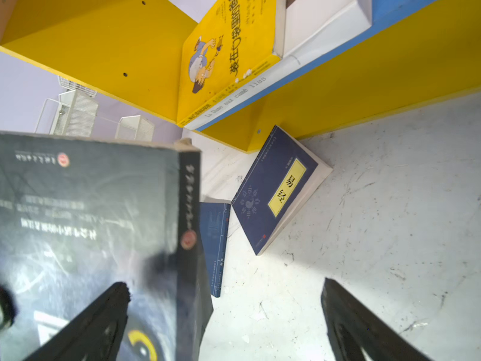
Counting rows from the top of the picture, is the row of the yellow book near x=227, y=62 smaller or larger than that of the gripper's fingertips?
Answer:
Smaller
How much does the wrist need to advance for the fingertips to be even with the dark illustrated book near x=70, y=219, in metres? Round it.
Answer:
About 0.02 metres
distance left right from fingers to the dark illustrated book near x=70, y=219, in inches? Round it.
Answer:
3 inches to the left
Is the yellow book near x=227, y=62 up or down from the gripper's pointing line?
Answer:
Up
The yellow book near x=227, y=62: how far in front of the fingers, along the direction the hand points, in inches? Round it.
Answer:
About 8 inches
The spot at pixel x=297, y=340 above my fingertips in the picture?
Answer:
No
